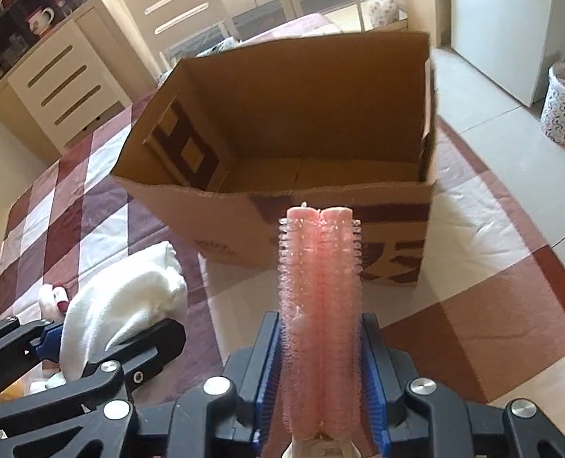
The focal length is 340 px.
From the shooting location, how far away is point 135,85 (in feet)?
3.90

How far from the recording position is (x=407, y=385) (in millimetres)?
76

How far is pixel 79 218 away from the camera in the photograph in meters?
0.50

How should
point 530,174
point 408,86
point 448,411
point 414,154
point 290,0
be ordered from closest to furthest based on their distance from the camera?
point 448,411 < point 408,86 < point 414,154 < point 530,174 < point 290,0

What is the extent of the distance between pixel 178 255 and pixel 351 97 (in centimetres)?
25.8

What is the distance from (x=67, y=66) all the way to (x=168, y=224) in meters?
1.15

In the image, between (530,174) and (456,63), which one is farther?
(456,63)

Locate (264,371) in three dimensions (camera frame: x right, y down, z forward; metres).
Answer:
(-0.006, 0.040, 0.089)

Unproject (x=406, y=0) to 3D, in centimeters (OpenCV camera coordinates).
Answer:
(66.3, -130.7, 149.0)

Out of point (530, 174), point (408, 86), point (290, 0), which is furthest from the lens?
point (290, 0)

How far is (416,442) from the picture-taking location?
0.06 m

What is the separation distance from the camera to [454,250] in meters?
0.28

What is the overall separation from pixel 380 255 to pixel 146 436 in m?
0.19

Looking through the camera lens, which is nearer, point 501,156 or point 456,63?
point 501,156

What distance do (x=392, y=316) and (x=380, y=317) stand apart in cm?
1.0

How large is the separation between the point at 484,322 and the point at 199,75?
0.35 meters

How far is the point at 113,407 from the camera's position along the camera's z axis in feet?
0.23

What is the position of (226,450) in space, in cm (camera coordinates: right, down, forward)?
(-1.5, 5.3, 6.7)

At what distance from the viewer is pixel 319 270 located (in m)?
0.10

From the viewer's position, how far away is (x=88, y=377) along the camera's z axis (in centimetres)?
9.7

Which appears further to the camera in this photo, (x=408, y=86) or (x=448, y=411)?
(x=408, y=86)

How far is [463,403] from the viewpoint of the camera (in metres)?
0.07

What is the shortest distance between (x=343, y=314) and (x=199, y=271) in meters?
0.29
